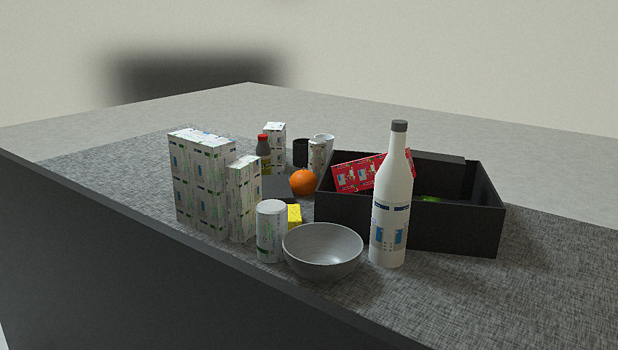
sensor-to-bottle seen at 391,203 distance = 817 mm
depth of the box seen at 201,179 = 931 mm
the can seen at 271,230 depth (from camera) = 843 mm
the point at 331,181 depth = 1198 mm
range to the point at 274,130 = 1281 mm
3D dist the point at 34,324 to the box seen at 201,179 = 735 mm
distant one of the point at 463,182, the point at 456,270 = The point at 463,182
